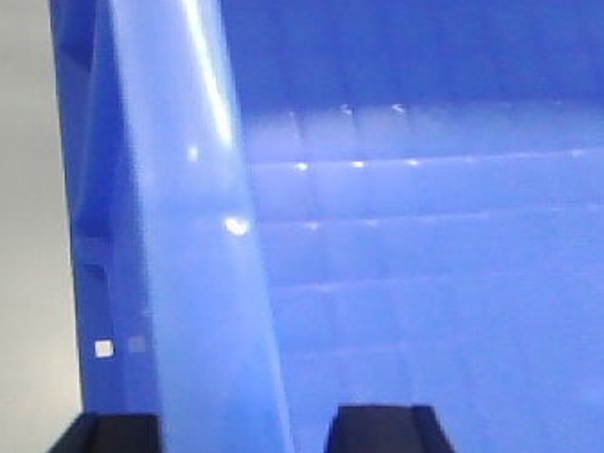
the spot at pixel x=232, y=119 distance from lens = 13.9 centimetres.
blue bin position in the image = x=495, y=177
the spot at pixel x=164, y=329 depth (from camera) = 12.0 centimetres.
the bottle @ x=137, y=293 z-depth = No bottle visible.
